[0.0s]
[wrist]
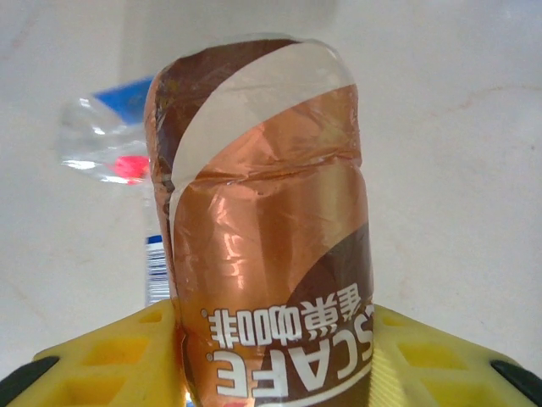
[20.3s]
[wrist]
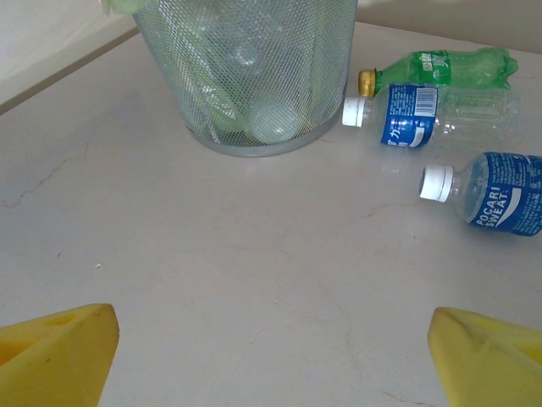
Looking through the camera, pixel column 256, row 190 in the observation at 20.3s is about 35.1 centimetres away.
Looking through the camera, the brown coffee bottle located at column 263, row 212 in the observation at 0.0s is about 6.4 centimetres away.
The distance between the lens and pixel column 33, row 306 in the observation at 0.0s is 24.5 centimetres.
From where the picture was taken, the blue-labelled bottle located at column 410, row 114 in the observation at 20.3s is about 31.7 centimetres away.
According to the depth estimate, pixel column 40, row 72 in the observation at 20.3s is 57.8 centimetres from the camera.
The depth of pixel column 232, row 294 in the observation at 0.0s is 6.5 centimetres.
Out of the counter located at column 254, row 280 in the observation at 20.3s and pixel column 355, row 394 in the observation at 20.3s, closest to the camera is pixel column 355, row 394 in the observation at 20.3s.
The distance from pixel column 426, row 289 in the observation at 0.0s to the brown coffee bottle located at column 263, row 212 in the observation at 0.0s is 15.9 centimetres.
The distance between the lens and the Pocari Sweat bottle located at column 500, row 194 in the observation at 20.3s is 24.8 centimetres.
